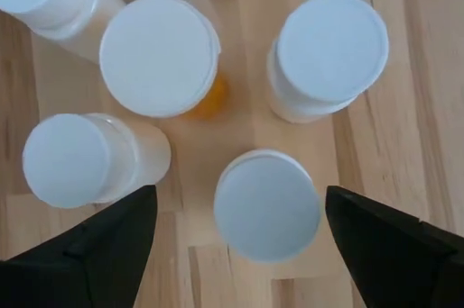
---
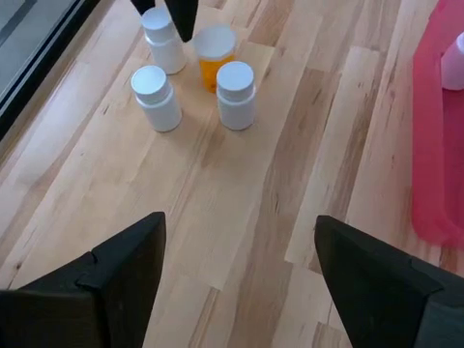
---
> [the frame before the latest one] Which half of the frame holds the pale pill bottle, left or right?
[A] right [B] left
[A] right
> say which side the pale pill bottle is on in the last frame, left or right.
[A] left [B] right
[A] left
